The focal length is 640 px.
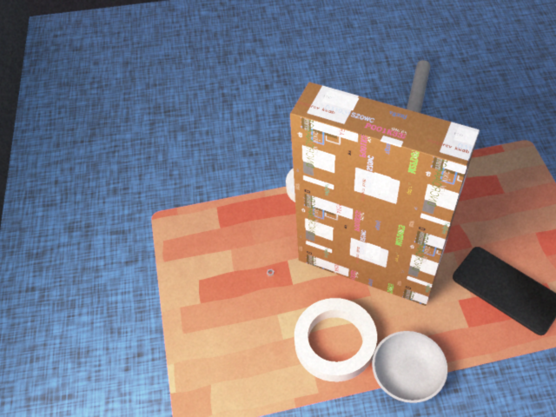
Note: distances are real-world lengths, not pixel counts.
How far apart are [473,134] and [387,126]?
0.298ft

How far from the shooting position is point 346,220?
0.824m

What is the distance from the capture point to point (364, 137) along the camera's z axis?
2.243 ft

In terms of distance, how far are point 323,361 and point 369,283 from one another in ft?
0.470

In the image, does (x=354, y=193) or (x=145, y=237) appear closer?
(x=354, y=193)

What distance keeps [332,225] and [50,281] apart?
1.431 feet

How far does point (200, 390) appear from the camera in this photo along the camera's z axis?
33.86 inches

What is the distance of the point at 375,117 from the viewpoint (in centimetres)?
69.5

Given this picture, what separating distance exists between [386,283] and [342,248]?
0.087 m

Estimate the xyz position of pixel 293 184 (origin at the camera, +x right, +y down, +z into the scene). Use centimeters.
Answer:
(2.4, -3.8, 102.5)

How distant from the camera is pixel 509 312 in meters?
0.888

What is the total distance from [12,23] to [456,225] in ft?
2.926

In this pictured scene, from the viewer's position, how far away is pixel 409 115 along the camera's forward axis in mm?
694

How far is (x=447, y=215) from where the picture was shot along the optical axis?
72.7cm

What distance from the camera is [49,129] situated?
3.770 ft

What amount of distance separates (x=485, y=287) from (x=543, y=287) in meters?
0.083

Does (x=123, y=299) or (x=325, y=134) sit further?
(x=123, y=299)

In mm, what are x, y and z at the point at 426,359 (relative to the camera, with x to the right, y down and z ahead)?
(199, 203, 859)

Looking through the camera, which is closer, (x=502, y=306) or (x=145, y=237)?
(x=502, y=306)

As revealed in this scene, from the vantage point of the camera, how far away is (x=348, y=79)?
3.879 feet

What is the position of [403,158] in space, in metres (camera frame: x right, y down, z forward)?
(0.134, -0.053, 0.683)

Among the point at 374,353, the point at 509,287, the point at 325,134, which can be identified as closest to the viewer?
the point at 325,134

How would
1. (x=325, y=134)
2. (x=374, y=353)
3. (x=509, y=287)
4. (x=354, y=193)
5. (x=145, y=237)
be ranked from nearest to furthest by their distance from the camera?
(x=325, y=134) → (x=354, y=193) → (x=374, y=353) → (x=509, y=287) → (x=145, y=237)
